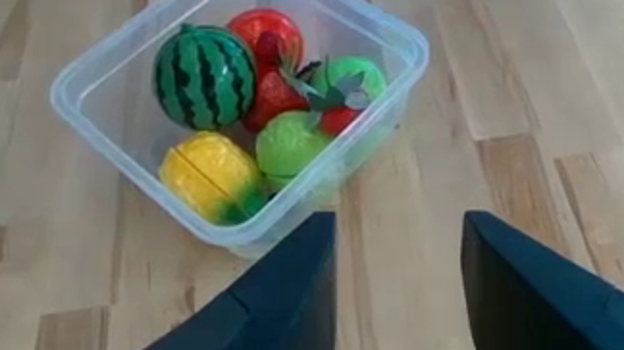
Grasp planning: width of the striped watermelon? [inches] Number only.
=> 2.4
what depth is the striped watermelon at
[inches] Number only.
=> 14.5
